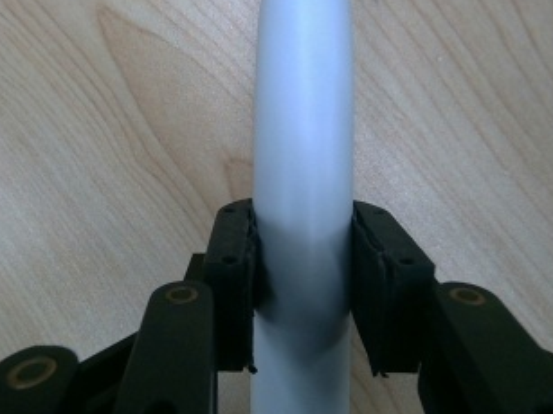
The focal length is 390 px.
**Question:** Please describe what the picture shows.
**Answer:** The picture shows a smooth, white, cylindrical object held between the two black jaws of a gripper above a light wood-grain surface.

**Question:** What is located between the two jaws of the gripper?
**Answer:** A smooth white cylindrical object

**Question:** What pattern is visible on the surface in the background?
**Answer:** The surface displays a light brown wood-grain pattern with curved lines.

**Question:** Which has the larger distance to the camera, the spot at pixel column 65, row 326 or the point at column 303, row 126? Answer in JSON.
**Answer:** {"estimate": "spot at pixel column 65, row 326"}

